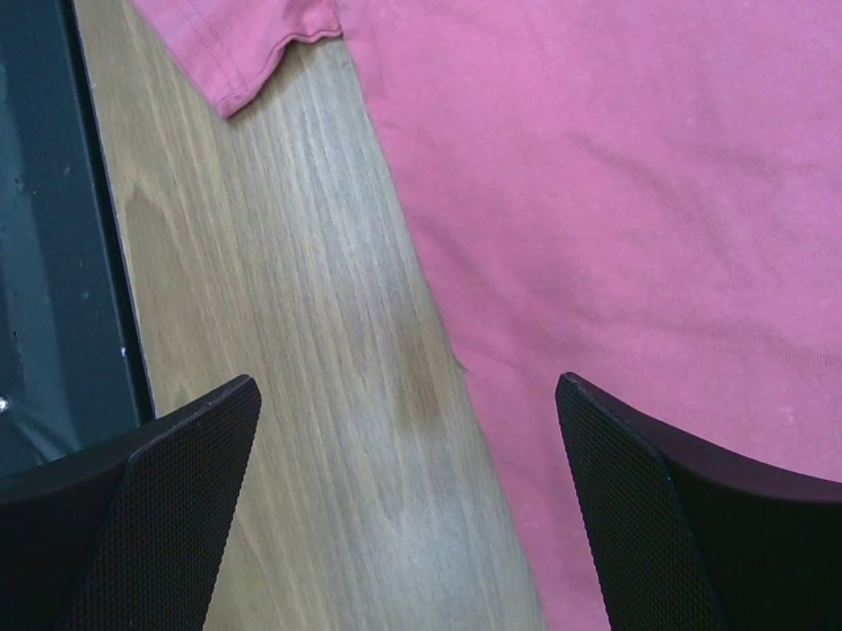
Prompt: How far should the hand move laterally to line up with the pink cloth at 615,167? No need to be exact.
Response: Right: 9 cm.

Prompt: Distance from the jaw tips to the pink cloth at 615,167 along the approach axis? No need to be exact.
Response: Roughly 11 cm.

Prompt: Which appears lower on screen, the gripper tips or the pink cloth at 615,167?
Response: The gripper tips.

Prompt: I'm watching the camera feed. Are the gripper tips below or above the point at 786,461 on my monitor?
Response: Above.

